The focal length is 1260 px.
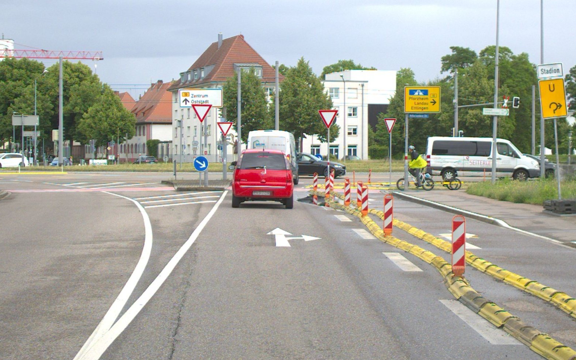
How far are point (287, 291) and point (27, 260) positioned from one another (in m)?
5.80

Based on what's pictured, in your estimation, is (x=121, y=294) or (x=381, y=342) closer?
(x=381, y=342)

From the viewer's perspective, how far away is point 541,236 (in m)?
23.6

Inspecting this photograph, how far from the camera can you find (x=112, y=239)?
854 inches

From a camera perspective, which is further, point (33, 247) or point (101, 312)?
point (33, 247)

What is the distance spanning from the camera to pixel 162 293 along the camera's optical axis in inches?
525

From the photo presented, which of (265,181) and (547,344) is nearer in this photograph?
(547,344)

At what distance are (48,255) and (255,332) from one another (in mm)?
8609

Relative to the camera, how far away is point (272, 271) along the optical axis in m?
15.8

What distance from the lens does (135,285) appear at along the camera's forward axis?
14.2 meters

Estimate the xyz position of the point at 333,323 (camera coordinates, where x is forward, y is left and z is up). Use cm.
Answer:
(1119, -40, -126)

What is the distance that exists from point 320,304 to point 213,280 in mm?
2286

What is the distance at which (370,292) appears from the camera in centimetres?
1359

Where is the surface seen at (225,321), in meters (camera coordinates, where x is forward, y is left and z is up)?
(11.06, 0.55, -1.23)

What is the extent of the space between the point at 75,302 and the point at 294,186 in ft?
69.7

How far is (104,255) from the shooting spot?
18.4 metres

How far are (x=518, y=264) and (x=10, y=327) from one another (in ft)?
27.8

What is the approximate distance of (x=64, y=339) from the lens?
10.2m

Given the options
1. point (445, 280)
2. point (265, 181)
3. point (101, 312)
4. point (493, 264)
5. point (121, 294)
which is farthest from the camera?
point (265, 181)

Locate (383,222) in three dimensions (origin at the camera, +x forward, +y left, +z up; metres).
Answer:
(25.98, -1.97, -0.86)

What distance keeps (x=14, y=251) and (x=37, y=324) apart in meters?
8.51

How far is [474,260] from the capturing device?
17.6m

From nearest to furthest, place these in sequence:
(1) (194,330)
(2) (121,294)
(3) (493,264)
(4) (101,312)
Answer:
(1) (194,330) < (4) (101,312) < (2) (121,294) < (3) (493,264)
